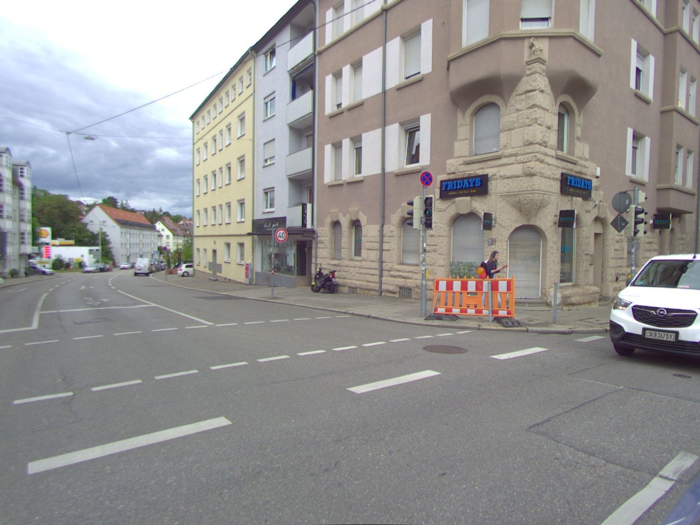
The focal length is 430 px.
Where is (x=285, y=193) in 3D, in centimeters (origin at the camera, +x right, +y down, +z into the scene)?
(-360, -374, 2457)

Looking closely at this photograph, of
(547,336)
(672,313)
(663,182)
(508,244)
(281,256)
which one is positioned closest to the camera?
(672,313)

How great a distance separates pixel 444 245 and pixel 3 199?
172 ft

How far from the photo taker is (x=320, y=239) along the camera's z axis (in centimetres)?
2133

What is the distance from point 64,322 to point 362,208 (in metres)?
11.3

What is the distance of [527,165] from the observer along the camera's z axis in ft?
39.9

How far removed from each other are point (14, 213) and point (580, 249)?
63.4 meters

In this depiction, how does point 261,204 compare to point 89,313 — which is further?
point 261,204

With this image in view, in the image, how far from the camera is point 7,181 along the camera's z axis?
160 feet

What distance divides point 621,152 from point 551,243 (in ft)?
19.4

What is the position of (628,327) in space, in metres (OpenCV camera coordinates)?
(4.44, 0.99, 6.76)

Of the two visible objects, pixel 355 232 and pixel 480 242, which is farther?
pixel 355 232

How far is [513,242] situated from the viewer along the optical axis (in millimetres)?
13117

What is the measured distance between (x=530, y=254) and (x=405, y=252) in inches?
200

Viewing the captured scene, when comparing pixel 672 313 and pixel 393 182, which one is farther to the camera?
pixel 393 182

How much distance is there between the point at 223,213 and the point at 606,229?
27.3 m

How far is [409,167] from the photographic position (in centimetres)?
1605

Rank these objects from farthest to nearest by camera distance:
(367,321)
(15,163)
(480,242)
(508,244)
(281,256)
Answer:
1. (15,163)
2. (281,256)
3. (480,242)
4. (508,244)
5. (367,321)

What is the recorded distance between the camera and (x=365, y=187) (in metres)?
18.5

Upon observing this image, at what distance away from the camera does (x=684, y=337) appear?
6253 mm

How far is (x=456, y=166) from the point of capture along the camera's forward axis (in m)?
14.3

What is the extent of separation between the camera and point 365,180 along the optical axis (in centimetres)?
1841

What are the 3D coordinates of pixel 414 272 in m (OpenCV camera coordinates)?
(2.39, 0.35, 16.13)
